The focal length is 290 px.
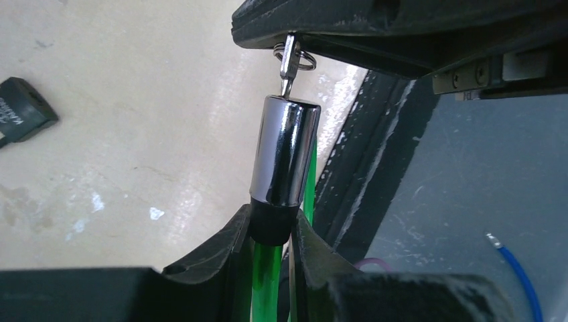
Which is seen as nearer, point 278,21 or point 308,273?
point 308,273

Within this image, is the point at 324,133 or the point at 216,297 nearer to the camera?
the point at 216,297

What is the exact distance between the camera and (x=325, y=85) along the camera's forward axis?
1.269 ft

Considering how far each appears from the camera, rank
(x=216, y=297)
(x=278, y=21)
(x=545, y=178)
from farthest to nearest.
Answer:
(x=545, y=178) → (x=278, y=21) → (x=216, y=297)

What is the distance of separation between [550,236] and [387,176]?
314mm

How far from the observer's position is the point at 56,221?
347 mm

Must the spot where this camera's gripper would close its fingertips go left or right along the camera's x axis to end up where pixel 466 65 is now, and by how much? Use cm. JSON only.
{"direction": "right", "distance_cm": 6.5}

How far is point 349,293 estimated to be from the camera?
32 mm

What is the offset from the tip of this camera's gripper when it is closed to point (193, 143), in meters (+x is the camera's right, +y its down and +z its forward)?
(-0.113, -0.049, 0.217)

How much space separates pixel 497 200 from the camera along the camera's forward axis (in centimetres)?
44.4

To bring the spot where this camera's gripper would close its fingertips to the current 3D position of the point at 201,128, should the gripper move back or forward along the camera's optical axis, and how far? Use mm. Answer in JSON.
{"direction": "forward", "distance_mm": 217}

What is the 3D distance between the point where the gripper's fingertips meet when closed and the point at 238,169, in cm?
23.8

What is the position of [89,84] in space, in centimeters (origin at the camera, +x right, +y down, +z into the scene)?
(-23.6, -9.4, 33.8)

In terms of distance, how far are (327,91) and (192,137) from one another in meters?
0.19

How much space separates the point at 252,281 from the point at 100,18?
371mm

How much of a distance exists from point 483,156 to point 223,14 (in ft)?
1.39

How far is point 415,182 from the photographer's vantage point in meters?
0.42

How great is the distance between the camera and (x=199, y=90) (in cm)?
36.0

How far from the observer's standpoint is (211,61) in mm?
359

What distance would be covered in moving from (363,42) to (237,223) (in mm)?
79

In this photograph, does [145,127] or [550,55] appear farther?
[145,127]

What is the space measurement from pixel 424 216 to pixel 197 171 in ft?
1.09

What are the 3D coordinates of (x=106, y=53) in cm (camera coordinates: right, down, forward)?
(-21.6, -13.0, 33.7)

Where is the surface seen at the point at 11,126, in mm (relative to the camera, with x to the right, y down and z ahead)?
(-300, -40, 308)

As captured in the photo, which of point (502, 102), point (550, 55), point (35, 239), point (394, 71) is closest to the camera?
point (550, 55)

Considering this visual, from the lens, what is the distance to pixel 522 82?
8.3 cm

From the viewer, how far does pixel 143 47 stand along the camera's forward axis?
1.127ft
